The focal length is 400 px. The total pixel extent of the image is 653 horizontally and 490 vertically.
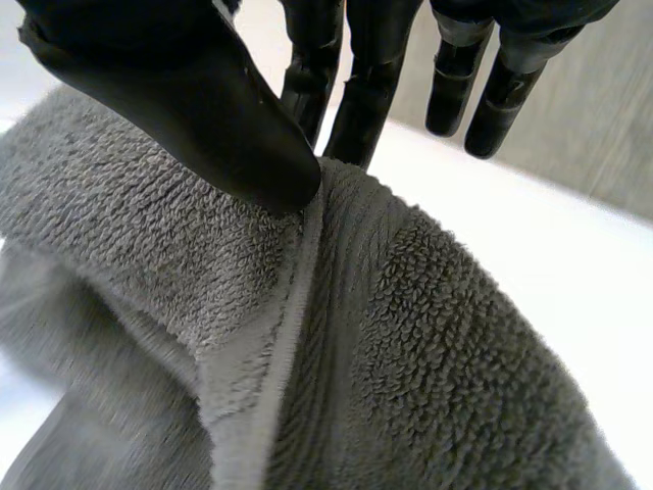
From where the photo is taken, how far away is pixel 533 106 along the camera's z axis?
0.658m

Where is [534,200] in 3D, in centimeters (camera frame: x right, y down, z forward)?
(31.7, -6.2, 60.0)

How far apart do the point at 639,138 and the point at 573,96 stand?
0.360 feet

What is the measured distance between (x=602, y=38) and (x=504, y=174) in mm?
226

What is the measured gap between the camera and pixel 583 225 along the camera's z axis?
0.544m

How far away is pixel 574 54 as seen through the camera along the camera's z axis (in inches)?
23.40

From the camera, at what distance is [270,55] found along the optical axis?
0.795 meters

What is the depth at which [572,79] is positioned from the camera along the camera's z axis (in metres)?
0.604

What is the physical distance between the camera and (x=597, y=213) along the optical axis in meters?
0.573

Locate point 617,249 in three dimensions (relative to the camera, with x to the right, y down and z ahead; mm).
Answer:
(370, 10, 500)

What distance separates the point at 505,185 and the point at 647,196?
186 millimetres

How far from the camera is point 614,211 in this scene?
0.586m

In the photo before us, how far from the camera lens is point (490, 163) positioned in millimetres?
710

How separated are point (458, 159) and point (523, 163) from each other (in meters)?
0.109

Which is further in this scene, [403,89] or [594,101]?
[403,89]

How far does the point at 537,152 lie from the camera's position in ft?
2.195

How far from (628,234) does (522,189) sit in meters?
0.155

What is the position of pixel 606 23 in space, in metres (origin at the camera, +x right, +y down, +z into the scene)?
(0.396, -0.304, 0.557)

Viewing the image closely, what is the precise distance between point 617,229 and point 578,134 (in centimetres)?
16.7
